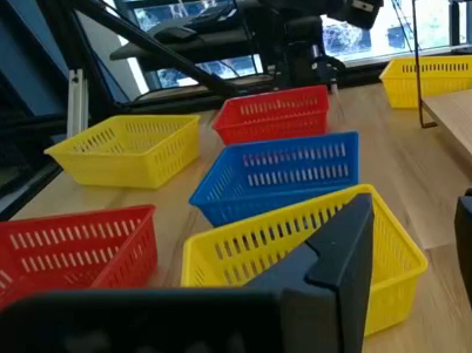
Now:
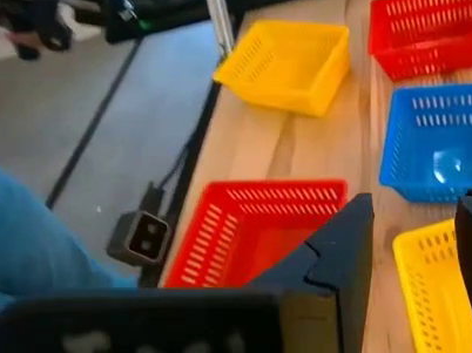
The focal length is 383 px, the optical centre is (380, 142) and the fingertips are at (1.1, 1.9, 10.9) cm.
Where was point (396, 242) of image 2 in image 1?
[188, 241]
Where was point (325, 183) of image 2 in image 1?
[132, 209]
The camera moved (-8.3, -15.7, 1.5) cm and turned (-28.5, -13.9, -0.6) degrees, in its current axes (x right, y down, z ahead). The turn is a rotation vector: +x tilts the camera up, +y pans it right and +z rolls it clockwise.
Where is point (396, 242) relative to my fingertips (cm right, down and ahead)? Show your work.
In image 1: (188, 241)
Lens distortion: small
Without the rotation = (188, 241) rotated by (28.5, 13.9, 0.6) degrees = (295, 44)
Parallax in y = 44 - 242 = -198 px
Pixels from centre = 44 - 142 = -98 px
Depth = (focal length * move down - pixels from centre * move ahead) / parallax = (383 * (-15.7) - (-98) * 1.5) / (-198) = (-6013.1 - (-147)) / (-198) = -5866.1 / (-198) = 29.6 cm
Right of the camera = (x - centre x) * depth / focal length = (396 - 380) * 29.6 / 383 = 1.2 cm
Down from the camera = (y - centre y) * depth / focal length = (242 - 142) * 29.6 / 383 = 7.7 cm
From the fingertips = (right, down, depth) - fingertips = (1.2, 7.7, 29.6) - (1.1, 1.9, 10.9) = (0.1, 5.8, 18.7) cm
Would the fingertips close on that exact spot? no
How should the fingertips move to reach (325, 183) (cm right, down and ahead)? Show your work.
In image 1: (132, 209)
Lens distortion: small
Without the rotation = (132, 209) rotated by (28.5, 13.9, 0.6) degrees = (243, 14)
Parallax in y = 14 - 183 = -169 px
Pixels from centre = 14 - 142 = -128 px
Depth = (focal length * move down - pixels from centre * move ahead) / parallax = (383 * (-15.7) - (-128) * 1.5) / (-169) = (-6013.1 - (-192)) / (-169) = -5821.1 / (-169) = 34.4 cm
Right of the camera = (x - centre x) * depth / focal length = (325 - 380) * 34.4 / 383 = -4.9 cm
Down from the camera = (y - centre y) * depth / focal length = (183 - 142) * 34.4 / 383 = 3.7 cm
From the fingertips = (right, down, depth) - fingertips = (-4.9, 3.7, 34.4) - (1.1, 1.9, 10.9) = (-6.0, 1.8, 23.5) cm
Would the fingertips close on that exact spot? no
